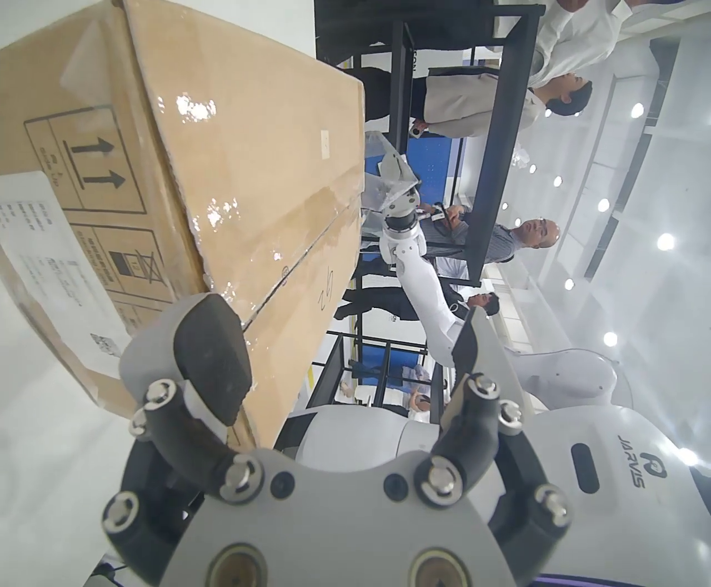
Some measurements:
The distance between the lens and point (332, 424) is 0.540 metres.
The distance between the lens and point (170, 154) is 0.078 metres.
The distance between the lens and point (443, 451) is 0.064 metres.
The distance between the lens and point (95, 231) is 0.097 metres.
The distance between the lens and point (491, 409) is 0.071 metres.
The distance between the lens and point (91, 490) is 0.220 metres.
